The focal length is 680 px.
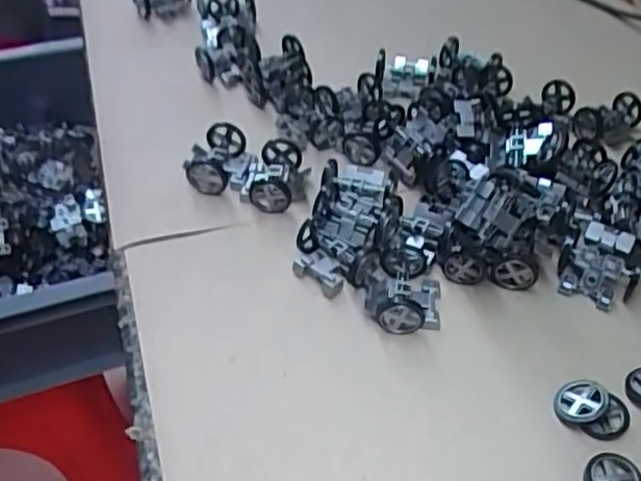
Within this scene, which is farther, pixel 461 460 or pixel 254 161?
pixel 254 161

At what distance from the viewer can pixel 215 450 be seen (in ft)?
1.11

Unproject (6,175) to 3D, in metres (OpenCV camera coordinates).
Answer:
(-0.318, -0.065, 0.735)

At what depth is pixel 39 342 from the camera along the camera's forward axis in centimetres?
62.3

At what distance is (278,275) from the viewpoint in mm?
417

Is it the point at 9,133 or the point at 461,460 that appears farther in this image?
the point at 9,133

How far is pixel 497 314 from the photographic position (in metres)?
0.40

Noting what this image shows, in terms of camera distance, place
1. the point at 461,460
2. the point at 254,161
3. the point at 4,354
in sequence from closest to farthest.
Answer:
the point at 461,460
the point at 254,161
the point at 4,354

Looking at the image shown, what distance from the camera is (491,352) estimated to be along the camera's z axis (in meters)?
0.38

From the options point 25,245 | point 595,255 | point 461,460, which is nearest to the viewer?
point 461,460

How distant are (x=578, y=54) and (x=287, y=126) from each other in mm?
328

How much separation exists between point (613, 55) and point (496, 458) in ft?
1.44

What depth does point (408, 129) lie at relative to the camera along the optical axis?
0.47 meters

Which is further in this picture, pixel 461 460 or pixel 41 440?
pixel 41 440

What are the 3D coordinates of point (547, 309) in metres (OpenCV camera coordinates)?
(0.137, 0.042, 0.399)

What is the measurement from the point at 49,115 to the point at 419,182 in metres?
0.60

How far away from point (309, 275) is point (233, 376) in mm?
79

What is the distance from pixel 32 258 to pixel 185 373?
40.1 centimetres

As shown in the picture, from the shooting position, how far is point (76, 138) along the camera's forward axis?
32.94 inches

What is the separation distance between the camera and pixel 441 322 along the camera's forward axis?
0.39 meters

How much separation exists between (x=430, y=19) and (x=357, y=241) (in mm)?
712

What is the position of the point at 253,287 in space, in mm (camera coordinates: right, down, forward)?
(-40, 29, 413)

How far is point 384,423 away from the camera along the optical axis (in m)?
0.34
